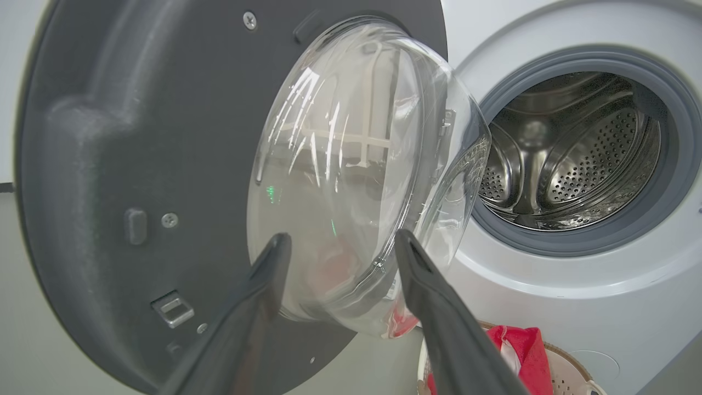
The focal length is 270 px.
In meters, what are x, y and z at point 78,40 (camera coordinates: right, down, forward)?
(-0.087, -0.048, 0.080)

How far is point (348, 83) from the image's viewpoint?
5.77 inches

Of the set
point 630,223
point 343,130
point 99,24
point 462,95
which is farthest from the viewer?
point 630,223

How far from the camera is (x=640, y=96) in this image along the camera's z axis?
1.130 feet

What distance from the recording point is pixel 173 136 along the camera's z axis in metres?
0.093

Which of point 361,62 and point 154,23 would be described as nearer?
point 154,23

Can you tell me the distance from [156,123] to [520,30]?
1.438 feet

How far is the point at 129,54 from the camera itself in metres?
0.082

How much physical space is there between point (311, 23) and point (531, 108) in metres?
0.657

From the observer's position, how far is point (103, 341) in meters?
0.088

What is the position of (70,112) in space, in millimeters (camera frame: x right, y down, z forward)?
(-86, -24, 78)

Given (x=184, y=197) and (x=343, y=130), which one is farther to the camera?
(x=343, y=130)

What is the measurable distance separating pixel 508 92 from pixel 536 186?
1.320 feet

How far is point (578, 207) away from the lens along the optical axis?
24.08 inches

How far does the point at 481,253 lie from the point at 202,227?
51.2 cm

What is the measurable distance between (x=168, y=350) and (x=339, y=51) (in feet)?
0.528

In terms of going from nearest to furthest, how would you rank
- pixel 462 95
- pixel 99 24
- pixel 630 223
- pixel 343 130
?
pixel 99 24 → pixel 343 130 → pixel 462 95 → pixel 630 223

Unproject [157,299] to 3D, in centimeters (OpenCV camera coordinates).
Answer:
(-7.1, 4.0, 9.8)

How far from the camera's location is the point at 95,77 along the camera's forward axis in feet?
0.270

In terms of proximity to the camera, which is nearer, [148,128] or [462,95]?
[148,128]

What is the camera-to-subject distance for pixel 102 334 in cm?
8.7

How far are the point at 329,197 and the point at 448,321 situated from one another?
0.311ft

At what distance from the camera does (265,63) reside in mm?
119
